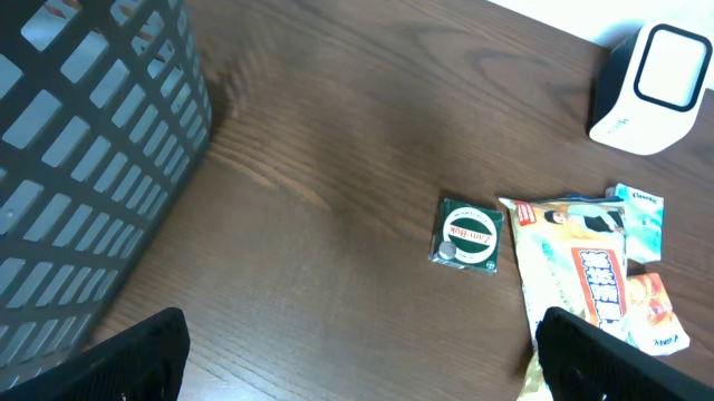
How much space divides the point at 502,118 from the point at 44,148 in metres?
0.422

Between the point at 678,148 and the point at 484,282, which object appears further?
the point at 678,148

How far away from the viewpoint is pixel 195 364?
12.67 inches

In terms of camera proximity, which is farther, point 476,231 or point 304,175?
point 304,175

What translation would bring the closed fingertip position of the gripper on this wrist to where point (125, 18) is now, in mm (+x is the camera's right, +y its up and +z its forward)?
(-115, 124, 81)

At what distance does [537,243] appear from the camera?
13.72 inches

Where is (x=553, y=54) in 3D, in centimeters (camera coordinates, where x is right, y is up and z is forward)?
(25.4, 19.4, 47.1)

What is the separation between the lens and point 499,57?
0.460 m

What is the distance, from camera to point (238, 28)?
42.9 centimetres

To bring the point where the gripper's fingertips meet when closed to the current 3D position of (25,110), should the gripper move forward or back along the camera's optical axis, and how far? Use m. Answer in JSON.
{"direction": "forward", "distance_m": 0.049}

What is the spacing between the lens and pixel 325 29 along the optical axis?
1.451ft

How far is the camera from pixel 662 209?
0.385 m

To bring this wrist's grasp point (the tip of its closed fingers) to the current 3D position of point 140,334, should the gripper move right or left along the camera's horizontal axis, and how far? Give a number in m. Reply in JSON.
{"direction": "left", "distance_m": 0.048}

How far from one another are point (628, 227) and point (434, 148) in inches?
8.56

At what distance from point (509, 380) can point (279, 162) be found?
12.50 inches

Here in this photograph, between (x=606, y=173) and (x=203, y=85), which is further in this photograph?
(x=606, y=173)

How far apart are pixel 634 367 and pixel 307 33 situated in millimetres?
455

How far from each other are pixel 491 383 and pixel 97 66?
388mm

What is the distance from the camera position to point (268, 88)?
0.410 meters

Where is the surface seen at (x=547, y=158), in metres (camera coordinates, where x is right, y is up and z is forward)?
(0.220, 0.050, 0.424)

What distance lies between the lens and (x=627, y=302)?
1.087 ft

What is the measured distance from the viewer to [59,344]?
0.252m

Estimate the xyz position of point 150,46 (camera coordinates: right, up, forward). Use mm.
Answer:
(-119, 88, 203)

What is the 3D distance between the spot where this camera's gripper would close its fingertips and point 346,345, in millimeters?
266

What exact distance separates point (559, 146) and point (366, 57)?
0.255 m

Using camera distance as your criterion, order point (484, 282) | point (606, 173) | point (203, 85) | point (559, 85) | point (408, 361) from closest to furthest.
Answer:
1. point (203, 85)
2. point (408, 361)
3. point (484, 282)
4. point (606, 173)
5. point (559, 85)

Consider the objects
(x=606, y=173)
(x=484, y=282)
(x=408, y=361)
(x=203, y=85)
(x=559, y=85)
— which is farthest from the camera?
(x=559, y=85)
